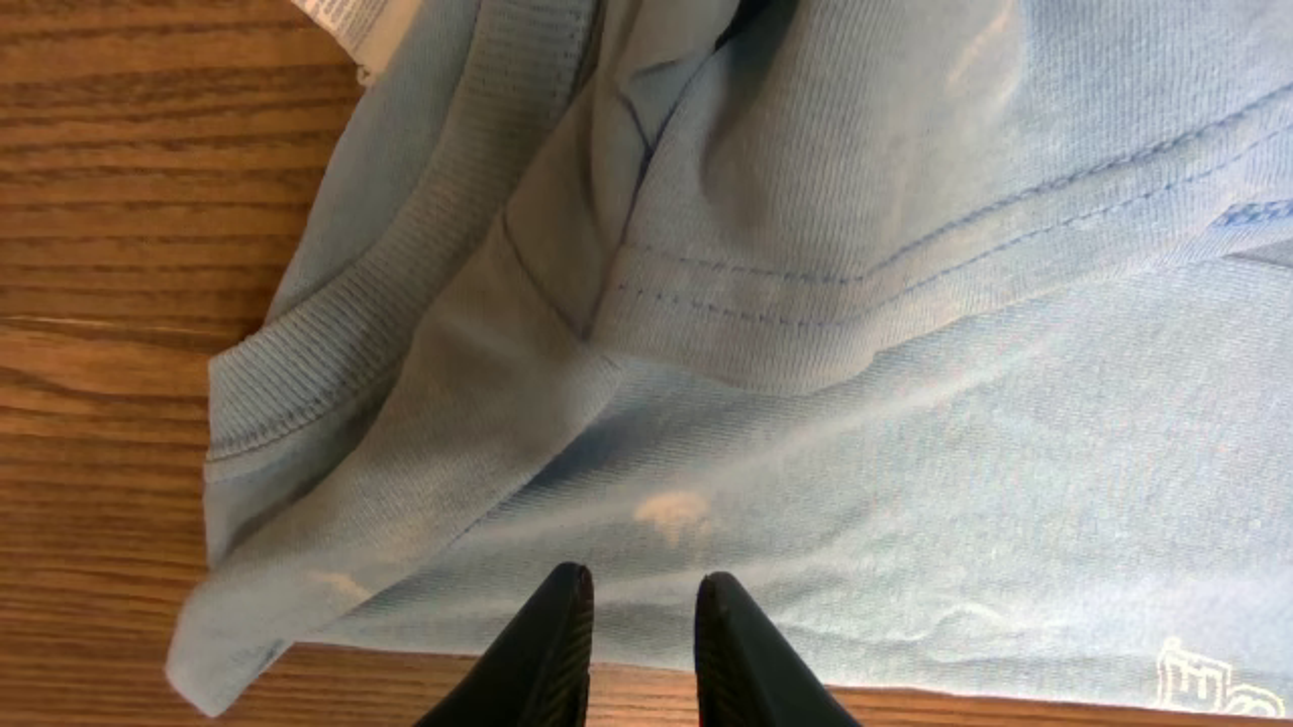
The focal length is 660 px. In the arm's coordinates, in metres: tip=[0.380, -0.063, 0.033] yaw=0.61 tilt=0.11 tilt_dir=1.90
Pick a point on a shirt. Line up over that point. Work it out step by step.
Shirt: pixel (912, 404)
Where the gripper would land: (639, 472)
Gap right in the picture ~ 0.054 m
Gap up in the picture ~ 0.014 m
Picture right, in the arm's axes = (cos(yaw), sin(yaw)) = (cos(0.61), sin(0.61)) = (0.820, 0.573)
Picture up, in the arm's axes = (-sin(yaw), cos(yaw)) = (-0.573, 0.820)
Move = gap right * picture right + gap up * picture up = 0.054 * (0.820, 0.573) + 0.014 * (-0.573, 0.820) = (0.036, 0.042) m
Target = tip + move = (0.380, -0.063) + (0.036, 0.042) = (0.416, -0.021) m
Distance to move = sqrt(0.036**2 + 0.042**2) = 0.055 m
Lined up before moving (within 0.02 m)? 0.055 >= 0.02, so no
